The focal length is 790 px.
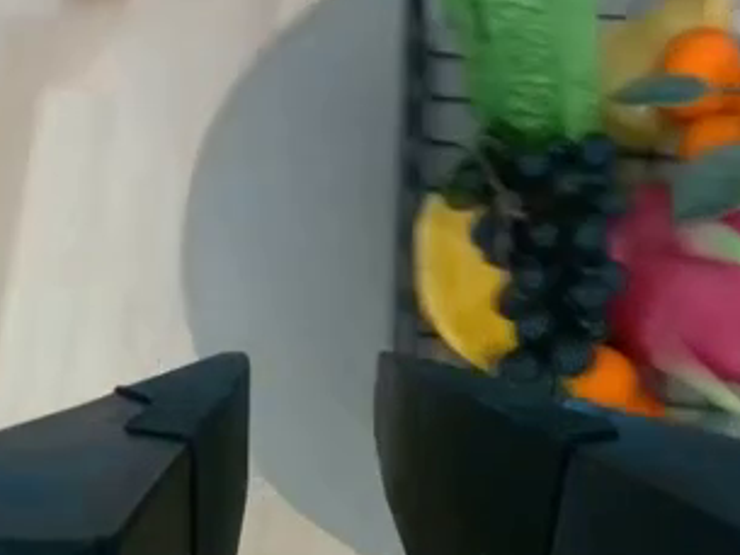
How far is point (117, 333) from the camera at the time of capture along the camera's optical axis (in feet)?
1.426

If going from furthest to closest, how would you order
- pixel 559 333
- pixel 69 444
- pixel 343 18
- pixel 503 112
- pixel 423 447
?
1. pixel 343 18
2. pixel 503 112
3. pixel 559 333
4. pixel 423 447
5. pixel 69 444

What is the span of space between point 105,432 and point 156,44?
455 millimetres

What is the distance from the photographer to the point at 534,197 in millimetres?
366

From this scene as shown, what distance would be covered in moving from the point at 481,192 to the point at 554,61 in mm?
71

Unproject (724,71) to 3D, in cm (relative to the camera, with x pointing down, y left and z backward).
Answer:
(-9.7, -16.3, -39.5)

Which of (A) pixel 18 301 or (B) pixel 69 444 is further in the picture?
(A) pixel 18 301

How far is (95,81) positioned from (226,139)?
91 mm

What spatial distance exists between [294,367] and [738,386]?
0.707 feet

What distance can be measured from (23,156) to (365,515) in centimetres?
28.9

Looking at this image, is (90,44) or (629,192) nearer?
(629,192)

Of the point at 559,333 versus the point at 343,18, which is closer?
the point at 559,333

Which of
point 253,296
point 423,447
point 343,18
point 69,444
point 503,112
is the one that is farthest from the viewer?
point 343,18

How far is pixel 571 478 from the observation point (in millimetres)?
64

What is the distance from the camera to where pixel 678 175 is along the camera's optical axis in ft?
1.269

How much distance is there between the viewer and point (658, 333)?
1.269 feet

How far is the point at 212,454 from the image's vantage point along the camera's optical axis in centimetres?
7.3

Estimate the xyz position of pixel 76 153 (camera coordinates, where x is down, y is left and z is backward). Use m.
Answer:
(-0.075, 0.178, -0.454)

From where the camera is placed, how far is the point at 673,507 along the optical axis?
2.07 inches

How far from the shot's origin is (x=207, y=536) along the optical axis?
0.212 ft

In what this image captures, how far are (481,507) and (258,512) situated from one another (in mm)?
368

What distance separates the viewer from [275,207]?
461 mm

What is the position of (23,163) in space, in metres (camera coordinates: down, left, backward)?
(-0.069, 0.210, -0.449)
